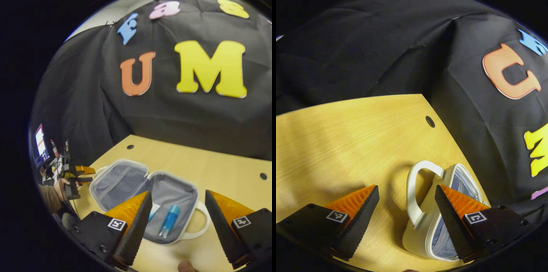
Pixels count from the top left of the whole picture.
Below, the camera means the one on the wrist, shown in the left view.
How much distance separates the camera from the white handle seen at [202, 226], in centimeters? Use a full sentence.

The white handle seen at [202, 226] is at a depth of 26.4 centimeters.

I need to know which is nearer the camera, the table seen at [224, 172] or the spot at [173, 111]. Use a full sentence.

For the table seen at [224, 172] versus the spot at [173, 111], closer to the camera is the table seen at [224, 172].

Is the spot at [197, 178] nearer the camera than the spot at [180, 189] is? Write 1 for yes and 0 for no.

0

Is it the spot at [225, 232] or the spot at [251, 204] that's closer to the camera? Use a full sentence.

Of the two, the spot at [225, 232] and the spot at [251, 204], the one nearest the camera is the spot at [225, 232].

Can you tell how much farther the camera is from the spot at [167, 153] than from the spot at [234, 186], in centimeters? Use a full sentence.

Relative to the camera, the spot at [167, 153] is deeper than the spot at [234, 186] by 30.2 centimeters.

